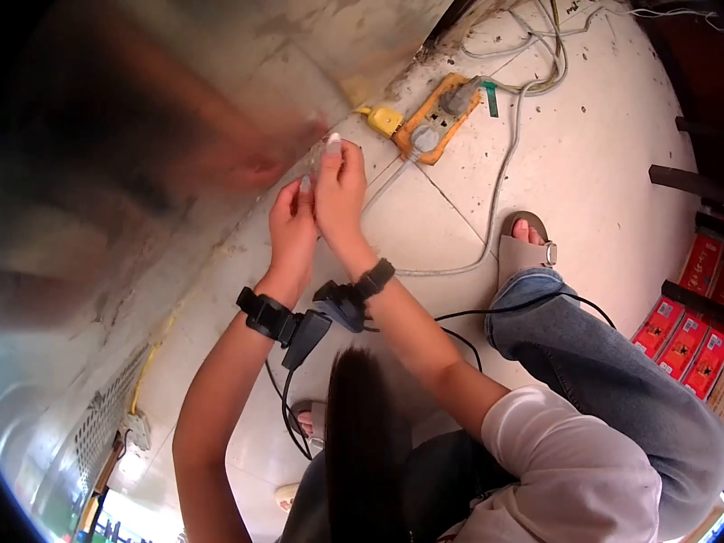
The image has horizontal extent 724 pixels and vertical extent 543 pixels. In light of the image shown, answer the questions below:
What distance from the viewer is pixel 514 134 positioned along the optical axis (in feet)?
1.17

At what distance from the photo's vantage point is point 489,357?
18.18 inches

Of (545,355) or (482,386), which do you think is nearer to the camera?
(482,386)

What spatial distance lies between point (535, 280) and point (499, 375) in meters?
0.21

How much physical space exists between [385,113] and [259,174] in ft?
0.59

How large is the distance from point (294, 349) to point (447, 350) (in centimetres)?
17.8

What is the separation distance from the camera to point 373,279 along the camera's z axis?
312 mm

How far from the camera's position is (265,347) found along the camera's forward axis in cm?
26.6

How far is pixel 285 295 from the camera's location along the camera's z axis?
0.905 ft

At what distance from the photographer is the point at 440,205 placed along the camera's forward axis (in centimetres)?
39.4

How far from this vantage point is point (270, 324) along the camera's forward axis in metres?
0.26

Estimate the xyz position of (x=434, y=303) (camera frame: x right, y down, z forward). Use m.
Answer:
(0.116, 0.052, 0.437)

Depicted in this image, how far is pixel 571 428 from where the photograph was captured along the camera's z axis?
0.465 ft

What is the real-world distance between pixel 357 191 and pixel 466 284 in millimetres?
246

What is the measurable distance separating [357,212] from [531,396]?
0.876ft

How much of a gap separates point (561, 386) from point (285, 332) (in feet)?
1.07

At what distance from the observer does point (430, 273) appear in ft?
1.39

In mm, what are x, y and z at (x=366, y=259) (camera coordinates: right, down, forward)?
(5, -14, 322)

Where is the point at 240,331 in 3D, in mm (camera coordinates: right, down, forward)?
(-118, 57, 247)
